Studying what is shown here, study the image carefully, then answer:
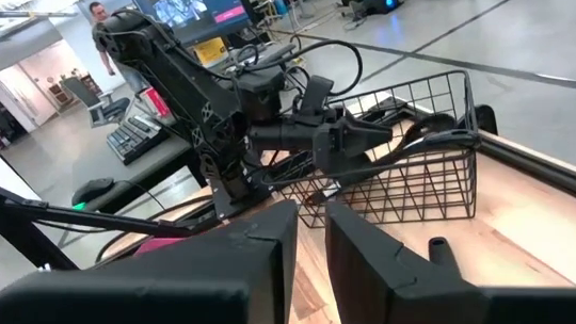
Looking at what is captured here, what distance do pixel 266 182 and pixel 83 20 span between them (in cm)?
526.6

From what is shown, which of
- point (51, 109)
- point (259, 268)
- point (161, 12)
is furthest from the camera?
point (51, 109)

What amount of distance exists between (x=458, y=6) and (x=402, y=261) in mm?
4368

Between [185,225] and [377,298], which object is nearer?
[377,298]

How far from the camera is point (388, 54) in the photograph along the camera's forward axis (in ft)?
11.299

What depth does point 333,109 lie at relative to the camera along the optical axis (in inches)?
20.87

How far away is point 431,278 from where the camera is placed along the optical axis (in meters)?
0.062

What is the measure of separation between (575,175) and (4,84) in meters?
5.995

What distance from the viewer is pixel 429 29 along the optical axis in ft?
11.536

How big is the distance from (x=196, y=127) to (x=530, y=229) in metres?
0.496

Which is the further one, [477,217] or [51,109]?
[51,109]

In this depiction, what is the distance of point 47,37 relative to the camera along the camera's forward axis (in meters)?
4.601

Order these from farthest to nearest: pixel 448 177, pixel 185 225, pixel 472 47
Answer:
pixel 472 47 → pixel 185 225 → pixel 448 177

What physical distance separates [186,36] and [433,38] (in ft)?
9.440

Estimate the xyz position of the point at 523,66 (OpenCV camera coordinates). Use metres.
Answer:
(1.557, -0.633, 2.324)

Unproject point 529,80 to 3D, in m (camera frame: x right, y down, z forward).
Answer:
(1.488, -0.503, 2.164)

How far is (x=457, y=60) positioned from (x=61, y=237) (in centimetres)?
380.7

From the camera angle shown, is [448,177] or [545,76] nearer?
[448,177]

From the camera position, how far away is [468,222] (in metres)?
0.453

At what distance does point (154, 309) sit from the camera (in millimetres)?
35

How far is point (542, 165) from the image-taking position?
1.522 feet

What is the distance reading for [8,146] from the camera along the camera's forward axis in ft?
15.616

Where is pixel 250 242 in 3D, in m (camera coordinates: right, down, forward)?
(-0.008, 0.017, 0.075)
